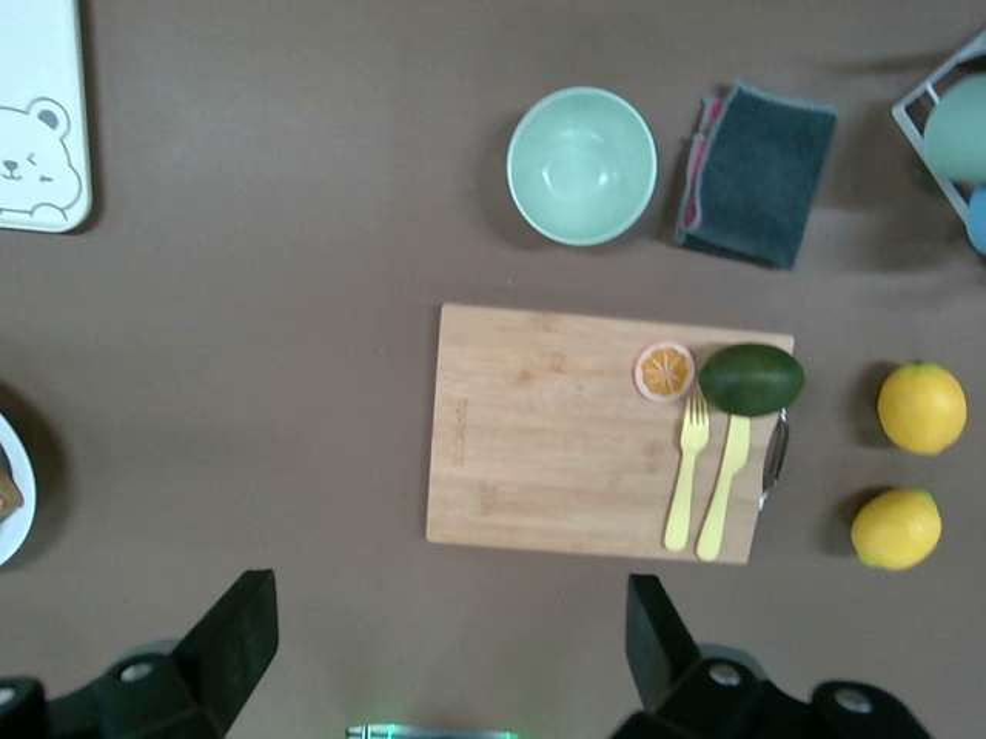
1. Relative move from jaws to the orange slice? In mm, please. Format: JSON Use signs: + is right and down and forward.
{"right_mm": 171, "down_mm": -20, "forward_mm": 391}
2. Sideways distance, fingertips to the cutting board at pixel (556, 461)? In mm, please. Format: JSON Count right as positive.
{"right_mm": 73}
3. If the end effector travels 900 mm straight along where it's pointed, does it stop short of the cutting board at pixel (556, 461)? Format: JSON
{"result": false}
